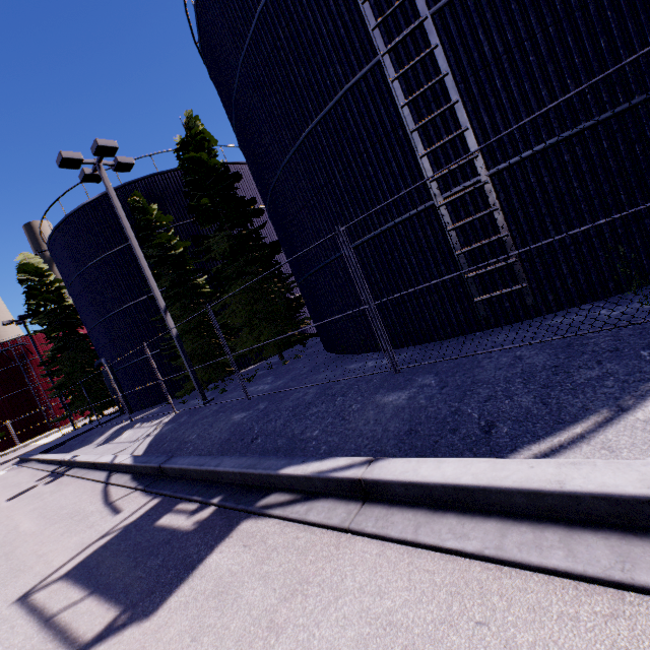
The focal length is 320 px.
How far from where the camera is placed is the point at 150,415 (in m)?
15.0

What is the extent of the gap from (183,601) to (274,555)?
0.89 m

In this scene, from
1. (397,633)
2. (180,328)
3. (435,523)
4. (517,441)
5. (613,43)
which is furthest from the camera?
(180,328)

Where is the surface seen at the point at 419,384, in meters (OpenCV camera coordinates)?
(1.62, 1.01, 5.53)

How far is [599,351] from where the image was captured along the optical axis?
13.5 feet

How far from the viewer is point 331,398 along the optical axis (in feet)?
22.7

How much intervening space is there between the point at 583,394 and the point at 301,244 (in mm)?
8531

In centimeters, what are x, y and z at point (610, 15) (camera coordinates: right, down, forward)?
(453, -490, 514)

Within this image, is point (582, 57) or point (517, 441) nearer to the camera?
point (517, 441)

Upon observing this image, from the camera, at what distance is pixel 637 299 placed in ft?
17.3

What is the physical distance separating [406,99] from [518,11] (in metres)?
2.07

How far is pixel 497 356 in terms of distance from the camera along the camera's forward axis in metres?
5.29

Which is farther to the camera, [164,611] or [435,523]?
[164,611]

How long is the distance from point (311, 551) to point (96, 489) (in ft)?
24.0

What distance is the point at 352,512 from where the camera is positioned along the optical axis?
10.2 ft

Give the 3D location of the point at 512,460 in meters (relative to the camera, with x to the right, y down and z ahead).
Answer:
(1.49, 1.08, 2.58)

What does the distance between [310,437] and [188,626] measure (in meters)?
3.37

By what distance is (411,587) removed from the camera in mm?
2217

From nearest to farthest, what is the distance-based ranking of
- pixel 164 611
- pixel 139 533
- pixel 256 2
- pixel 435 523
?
pixel 435 523 → pixel 164 611 → pixel 139 533 → pixel 256 2

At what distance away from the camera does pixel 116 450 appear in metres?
12.6

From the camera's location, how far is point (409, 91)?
650 centimetres

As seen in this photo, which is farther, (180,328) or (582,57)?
(180,328)

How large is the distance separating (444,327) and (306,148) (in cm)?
579
